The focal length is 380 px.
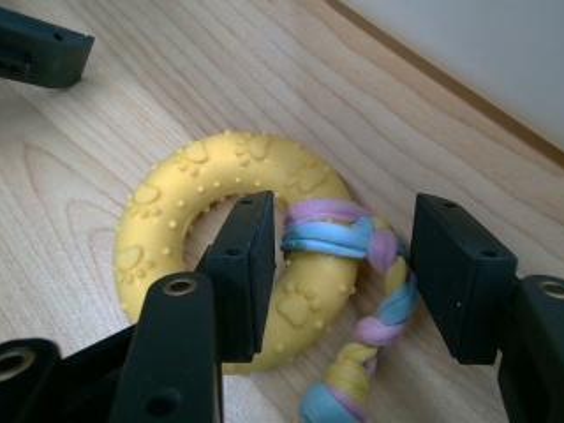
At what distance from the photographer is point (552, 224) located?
110mm

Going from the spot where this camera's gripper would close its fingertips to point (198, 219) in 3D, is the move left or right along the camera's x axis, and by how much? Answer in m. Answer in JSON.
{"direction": "left", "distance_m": 0.043}

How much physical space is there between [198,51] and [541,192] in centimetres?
13.2

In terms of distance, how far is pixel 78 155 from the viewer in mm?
142

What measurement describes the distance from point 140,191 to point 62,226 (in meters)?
0.036

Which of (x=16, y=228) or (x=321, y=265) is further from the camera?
(x=16, y=228)

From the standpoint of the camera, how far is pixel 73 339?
120mm

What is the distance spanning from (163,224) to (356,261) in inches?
2.25

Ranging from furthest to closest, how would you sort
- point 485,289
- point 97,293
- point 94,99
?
point 94,99 → point 97,293 → point 485,289

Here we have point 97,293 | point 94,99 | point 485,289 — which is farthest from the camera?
point 94,99

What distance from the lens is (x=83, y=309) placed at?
0.402ft

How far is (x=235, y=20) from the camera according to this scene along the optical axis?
6.06 inches

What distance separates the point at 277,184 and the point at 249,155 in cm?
1.1

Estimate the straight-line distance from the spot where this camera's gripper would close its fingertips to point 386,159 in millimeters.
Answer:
32

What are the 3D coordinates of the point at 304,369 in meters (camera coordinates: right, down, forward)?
(0.006, 0.044, 0.108)

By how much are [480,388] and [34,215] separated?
14.9cm

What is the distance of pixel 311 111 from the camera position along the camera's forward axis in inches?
5.30

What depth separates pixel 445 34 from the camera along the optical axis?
0.106m

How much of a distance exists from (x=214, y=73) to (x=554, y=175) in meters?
0.123

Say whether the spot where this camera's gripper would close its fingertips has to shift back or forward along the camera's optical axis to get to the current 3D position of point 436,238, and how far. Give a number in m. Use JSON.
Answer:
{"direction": "back", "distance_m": 0.030}

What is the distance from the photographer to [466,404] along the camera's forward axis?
0.098 meters

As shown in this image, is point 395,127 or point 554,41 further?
point 395,127

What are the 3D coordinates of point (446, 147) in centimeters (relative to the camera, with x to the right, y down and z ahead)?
(5.5, -2.1, 12.3)

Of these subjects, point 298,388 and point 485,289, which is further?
point 298,388

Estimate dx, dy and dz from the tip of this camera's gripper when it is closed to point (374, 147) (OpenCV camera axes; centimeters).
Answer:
(1.3, -2.8, 1.6)

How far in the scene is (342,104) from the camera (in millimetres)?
134

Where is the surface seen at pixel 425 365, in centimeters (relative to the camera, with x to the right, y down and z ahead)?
(4.0, 4.3, 10.3)
